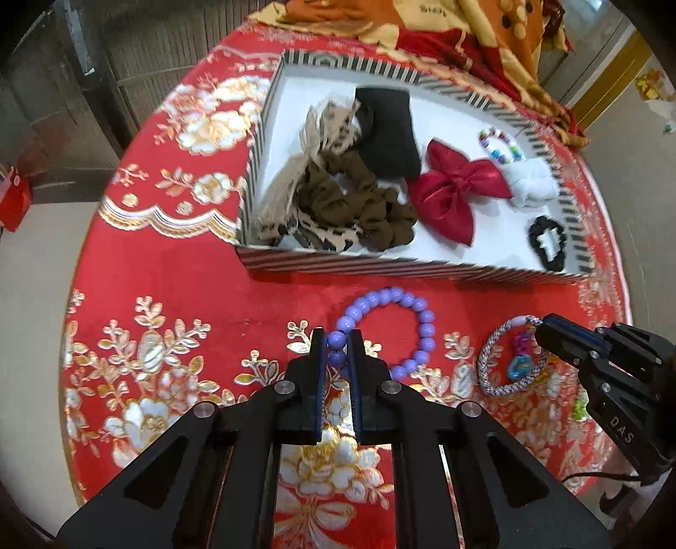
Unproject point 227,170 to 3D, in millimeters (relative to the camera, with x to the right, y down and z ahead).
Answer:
(-81, -80, 175)

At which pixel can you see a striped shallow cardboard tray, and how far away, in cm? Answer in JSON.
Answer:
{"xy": [380, 262], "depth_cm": 13.7}

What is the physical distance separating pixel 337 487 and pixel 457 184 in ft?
0.755

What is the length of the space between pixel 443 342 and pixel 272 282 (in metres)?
0.119

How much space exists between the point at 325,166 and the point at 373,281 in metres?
0.080

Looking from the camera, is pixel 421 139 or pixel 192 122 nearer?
pixel 192 122

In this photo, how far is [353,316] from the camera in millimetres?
147

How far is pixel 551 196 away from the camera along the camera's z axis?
200 mm

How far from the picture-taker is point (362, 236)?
156 millimetres

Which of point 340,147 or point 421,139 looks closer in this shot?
point 340,147

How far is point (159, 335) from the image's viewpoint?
0.435 feet

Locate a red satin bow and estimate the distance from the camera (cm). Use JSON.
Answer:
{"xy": [456, 190], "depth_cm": 17.9}

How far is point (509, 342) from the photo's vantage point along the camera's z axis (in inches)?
6.72

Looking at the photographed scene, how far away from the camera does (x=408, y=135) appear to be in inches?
6.77

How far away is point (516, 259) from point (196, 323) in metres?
0.259

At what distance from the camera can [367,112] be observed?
0.180 meters

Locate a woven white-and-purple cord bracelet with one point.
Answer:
(492, 350)

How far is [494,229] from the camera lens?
19.9 cm

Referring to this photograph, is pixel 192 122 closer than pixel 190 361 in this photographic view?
No

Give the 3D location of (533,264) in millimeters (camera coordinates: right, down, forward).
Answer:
(194, -11, 199)
